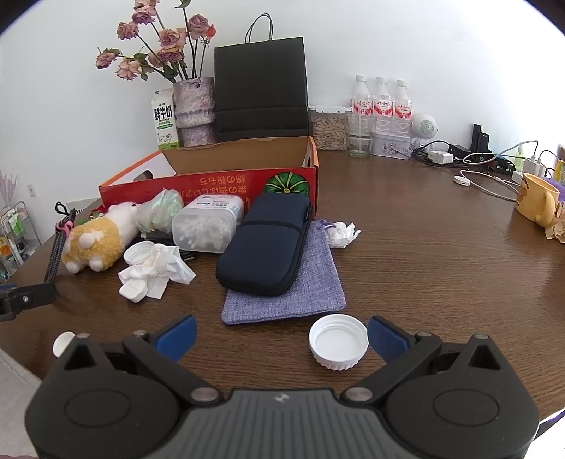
depth excess of the surface at (x=179, y=268) over the surface at (x=334, y=345):
5 cm.
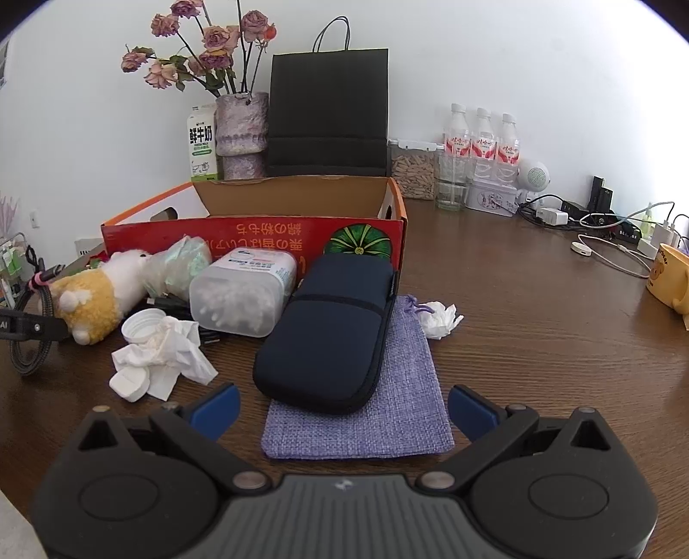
depth excess of the surface at (x=107, y=155) over the surface at (x=333, y=448):
61 cm.
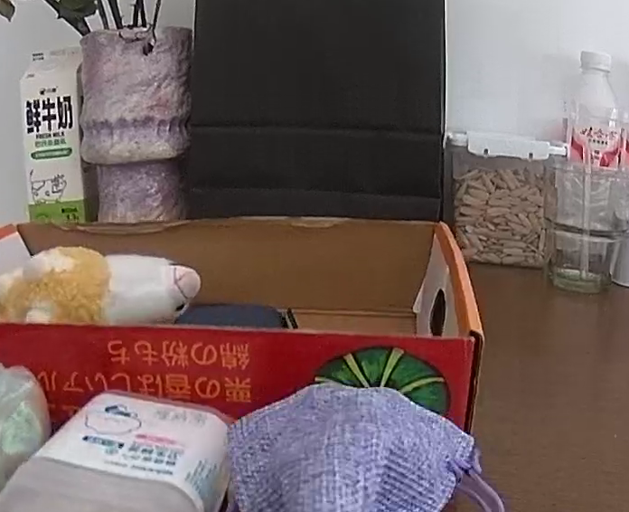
depth excess of the surface at (x=350, y=176) over the surface at (x=433, y=245):
20 cm.
